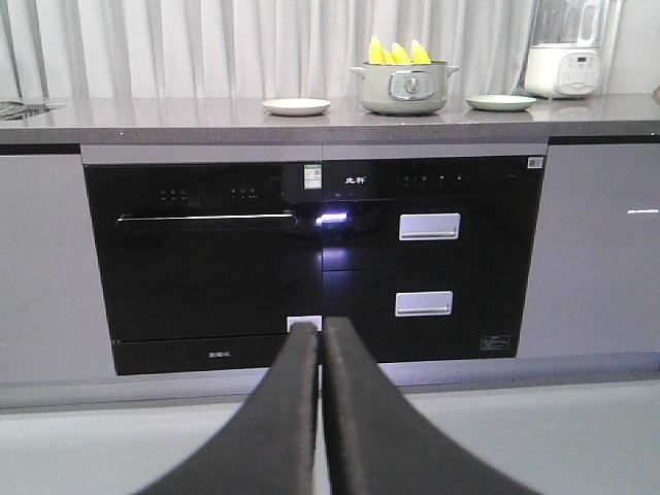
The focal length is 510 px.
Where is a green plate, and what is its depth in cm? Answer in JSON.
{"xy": [500, 101], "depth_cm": 155.5}
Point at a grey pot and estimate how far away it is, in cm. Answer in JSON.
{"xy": [402, 92], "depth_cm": 133.5}
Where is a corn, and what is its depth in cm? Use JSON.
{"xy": [401, 50], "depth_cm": 150.3}
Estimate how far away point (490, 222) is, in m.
1.39
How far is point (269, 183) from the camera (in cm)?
130.3
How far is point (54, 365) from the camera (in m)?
1.44
